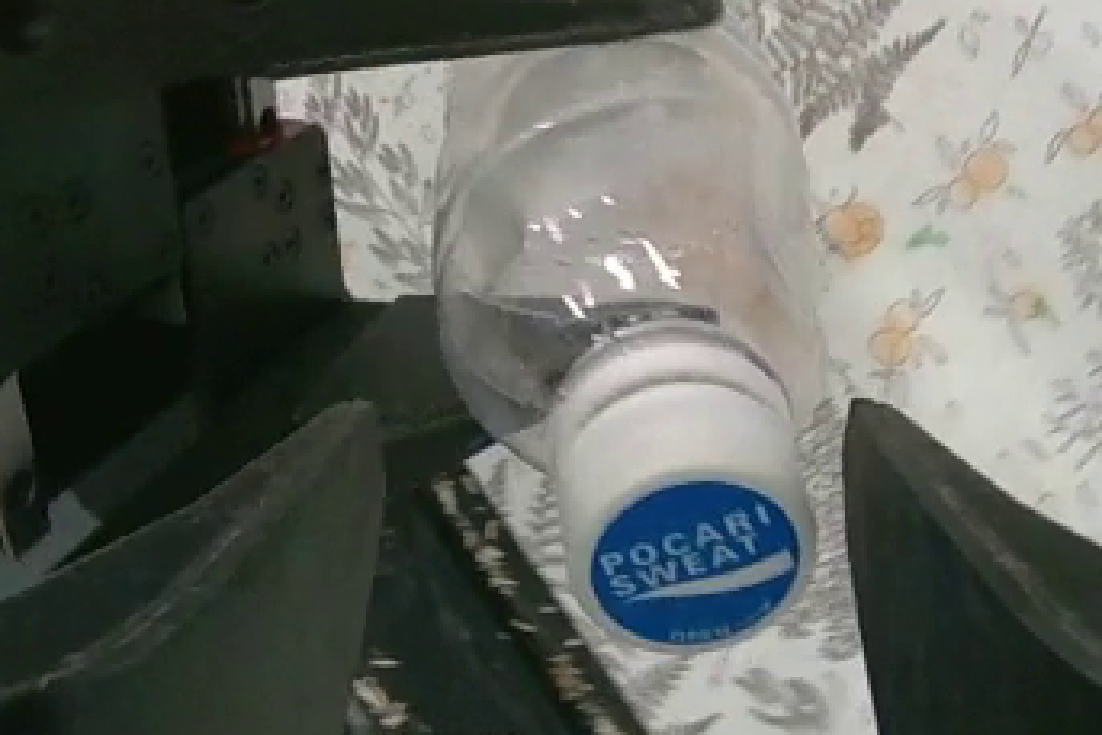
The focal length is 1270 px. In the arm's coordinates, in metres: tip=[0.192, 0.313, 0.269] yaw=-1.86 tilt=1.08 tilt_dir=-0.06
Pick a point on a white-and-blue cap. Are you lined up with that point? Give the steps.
White-and-blue cap: at (695, 527)
Where the gripper would land, going straight down: (612, 429)
Error right in the picture: about 0.012 m
Error up in the picture: about -0.011 m
Picture right, in the arm's axes = (cos(yaw), sin(yaw)) = (cos(-1.86), sin(-1.86)) = (-0.285, -0.958)
Picture up, in the arm's axes = (-sin(yaw), cos(yaw)) = (0.958, -0.285)
Move = error right * picture right + error up * picture up = 0.012 * (-0.285, -0.958) + (-0.011) * (0.958, -0.285) = (-0.014, -0.008) m
Target = tip + move = (0.192, 0.313) + (-0.014, -0.008) = (0.178, 0.305) m
Length of the move = sqrt((-0.014)^2 + (-0.008)^2) = 0.016 m
Lined up (within 0.02 m)? 0.016 < 0.02, so yes
